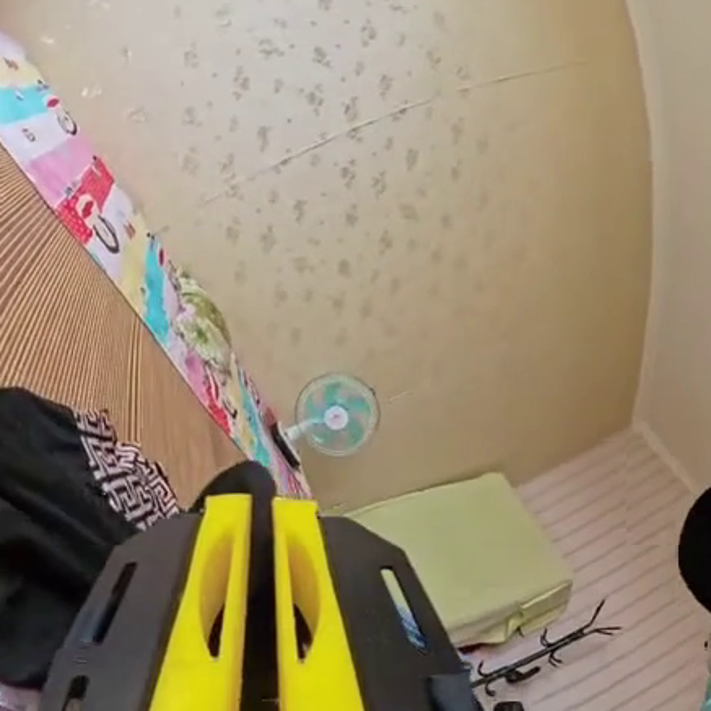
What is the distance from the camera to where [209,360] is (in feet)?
5.639

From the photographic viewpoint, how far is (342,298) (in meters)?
2.403

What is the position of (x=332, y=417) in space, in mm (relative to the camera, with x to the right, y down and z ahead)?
(-112, 303, 2294)

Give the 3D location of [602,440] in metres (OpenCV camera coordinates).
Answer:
(2.166, 0.589, 3.742)

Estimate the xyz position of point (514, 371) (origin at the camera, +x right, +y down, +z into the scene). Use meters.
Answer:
(1.052, 0.065, 3.037)

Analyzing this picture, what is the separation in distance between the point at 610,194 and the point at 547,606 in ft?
8.652

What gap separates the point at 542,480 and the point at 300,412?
2316 millimetres

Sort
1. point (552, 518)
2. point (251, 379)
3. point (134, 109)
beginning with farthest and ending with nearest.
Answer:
point (552, 518) > point (251, 379) > point (134, 109)

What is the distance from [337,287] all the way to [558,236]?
137.0 centimetres

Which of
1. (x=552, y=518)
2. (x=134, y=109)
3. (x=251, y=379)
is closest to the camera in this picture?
(x=134, y=109)

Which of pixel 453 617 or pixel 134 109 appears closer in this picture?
pixel 134 109

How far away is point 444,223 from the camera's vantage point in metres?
2.414

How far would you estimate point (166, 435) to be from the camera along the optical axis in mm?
956

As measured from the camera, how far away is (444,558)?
2.853 metres

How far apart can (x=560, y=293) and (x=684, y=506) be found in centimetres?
200.4

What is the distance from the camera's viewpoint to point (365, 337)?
255.2 cm

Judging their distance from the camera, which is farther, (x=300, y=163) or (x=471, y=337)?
(x=471, y=337)

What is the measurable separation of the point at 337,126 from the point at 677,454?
341.9cm

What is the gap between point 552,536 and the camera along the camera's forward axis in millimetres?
3202

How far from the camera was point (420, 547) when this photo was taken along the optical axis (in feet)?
9.534

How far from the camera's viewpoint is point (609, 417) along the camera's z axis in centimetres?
363.8

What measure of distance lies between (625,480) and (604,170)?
232.6 centimetres
